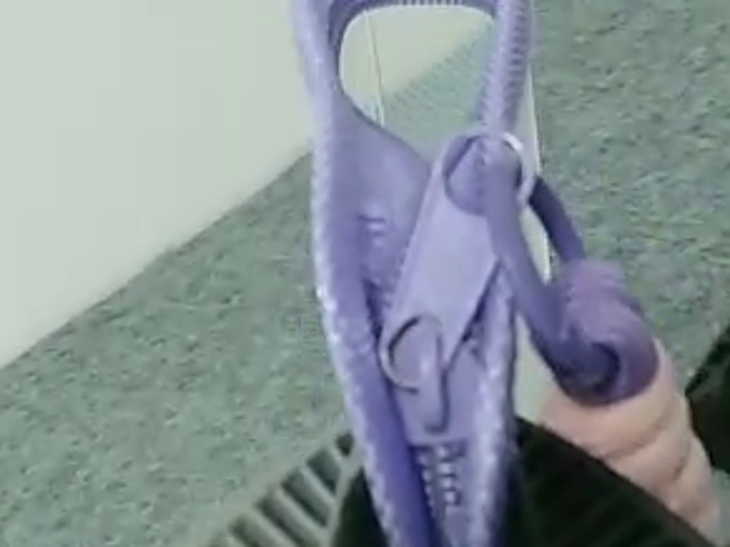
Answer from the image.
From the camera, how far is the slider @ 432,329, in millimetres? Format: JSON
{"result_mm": 114}
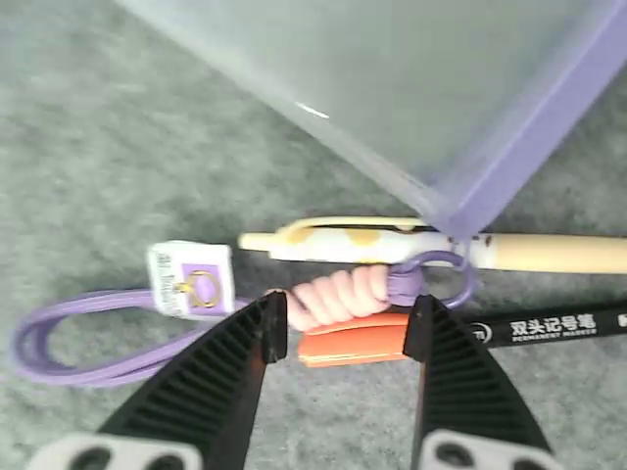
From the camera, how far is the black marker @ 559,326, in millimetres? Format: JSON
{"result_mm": 143}
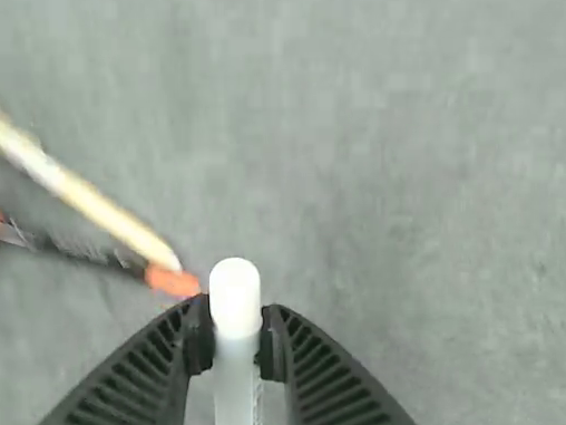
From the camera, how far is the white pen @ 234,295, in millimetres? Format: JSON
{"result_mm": 120}
